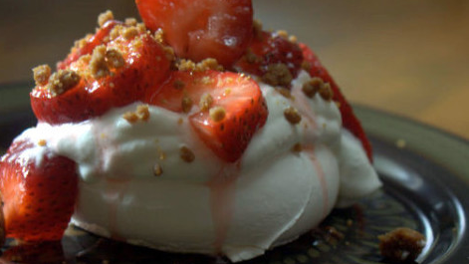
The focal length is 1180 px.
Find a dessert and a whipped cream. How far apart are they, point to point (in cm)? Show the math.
Dessert: at (185, 132), depth ~ 28.0 cm
Whipped cream: at (207, 182), depth ~ 28.2 cm
Offset in the image plane ~ 1.3 cm
Depth offset = 28.2 - 28.0 = 0.2 cm
Straight-line distance = sqrt(offset in the image plane**2 + depth offset**2) = sqrt(1.3**2 + 0.2**2) = 1.3 cm
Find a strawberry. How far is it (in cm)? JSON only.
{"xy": [101, 76], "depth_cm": 27.9}
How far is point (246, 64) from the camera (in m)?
0.304
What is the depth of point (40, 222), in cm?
28.2
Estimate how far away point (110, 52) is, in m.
0.281
